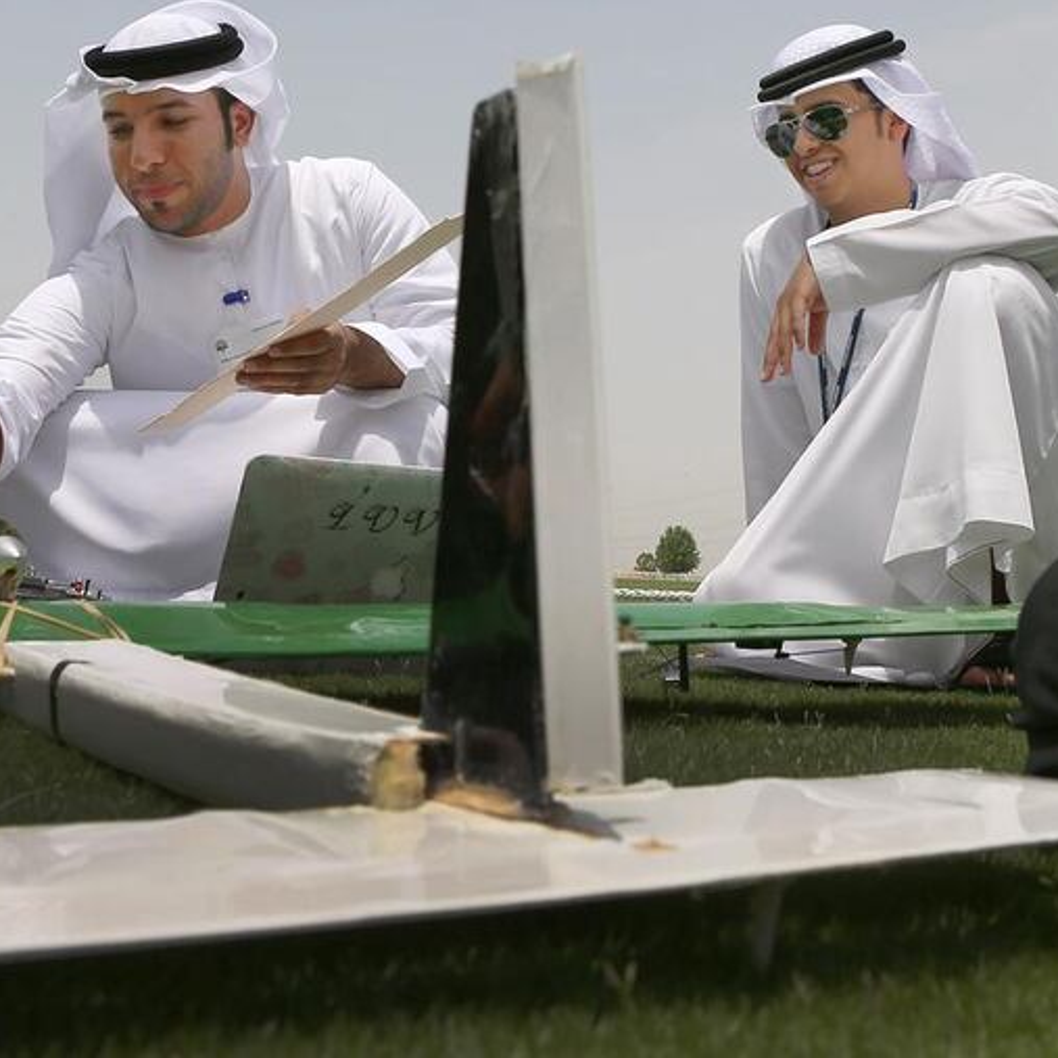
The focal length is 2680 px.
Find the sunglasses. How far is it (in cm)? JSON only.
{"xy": [812, 124], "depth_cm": 324.7}
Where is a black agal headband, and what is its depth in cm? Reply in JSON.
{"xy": [165, 57], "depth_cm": 310.8}
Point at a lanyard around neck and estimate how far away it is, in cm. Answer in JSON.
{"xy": [848, 347], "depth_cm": 319.3}
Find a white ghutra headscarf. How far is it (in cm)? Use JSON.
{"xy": [82, 115], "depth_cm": 322.6}
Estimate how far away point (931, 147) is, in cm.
325.3
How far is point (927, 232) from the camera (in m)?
2.951
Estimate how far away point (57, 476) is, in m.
3.007
